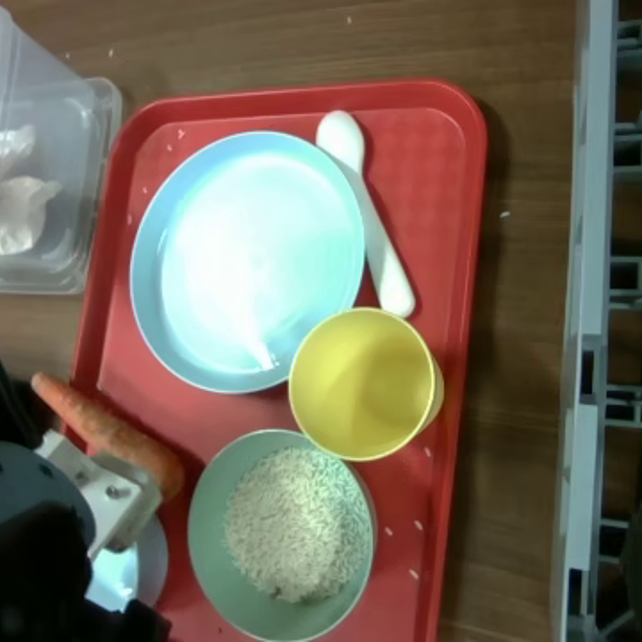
What three-part shift, in the hand's frame, reaches the white spoon @ [341, 134]? Use m. Round it.
=> left by 0.01, up by 0.02, forward by 0.34
The distance from the gripper fingertips to the yellow cup @ [364, 386] is what? Use m. Round it. Leave out the unit.
=> 0.27
